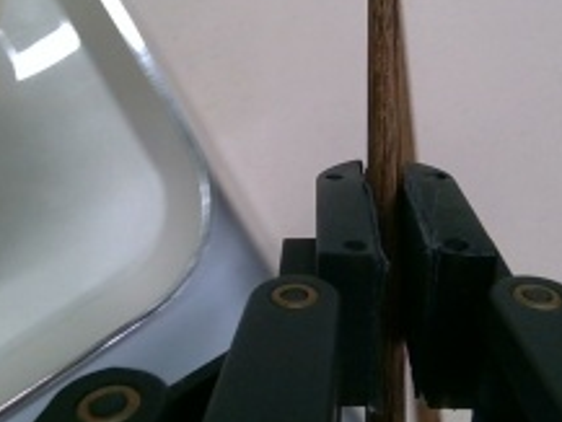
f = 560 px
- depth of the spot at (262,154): 6.6 in
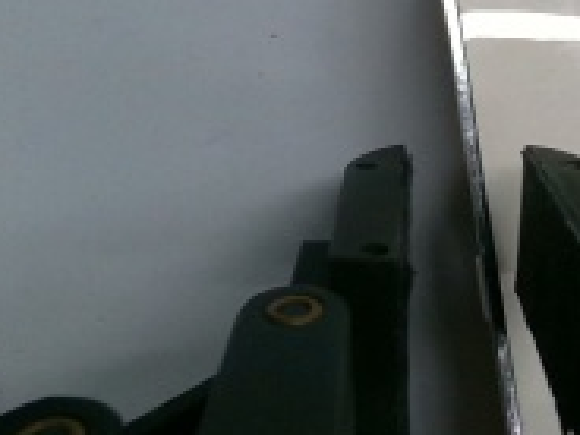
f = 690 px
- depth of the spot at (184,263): 4.2 in
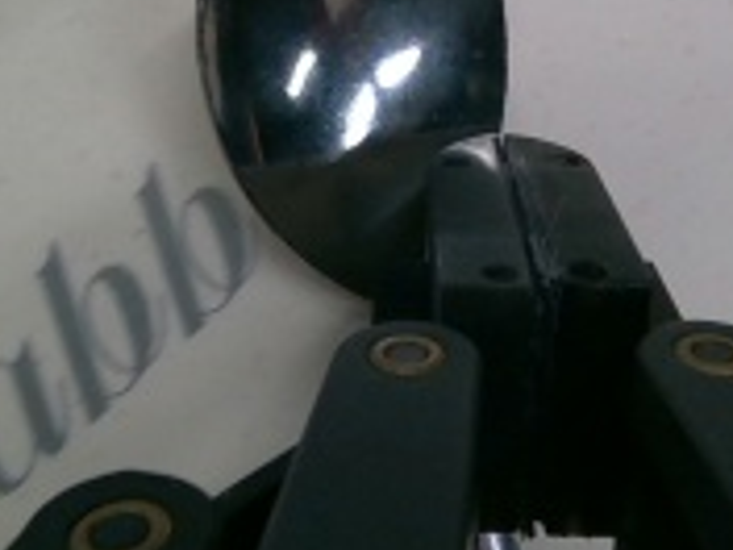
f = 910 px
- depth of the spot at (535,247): 3.2 in
